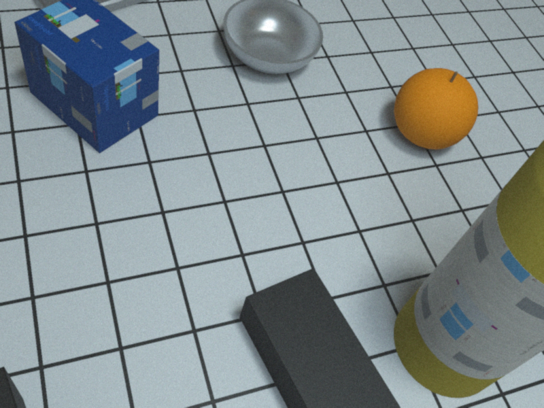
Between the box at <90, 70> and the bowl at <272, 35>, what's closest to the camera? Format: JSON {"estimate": "box"}
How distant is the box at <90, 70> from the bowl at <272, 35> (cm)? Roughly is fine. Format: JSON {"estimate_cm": 21}
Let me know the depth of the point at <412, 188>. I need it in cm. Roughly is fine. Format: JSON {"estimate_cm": 49}
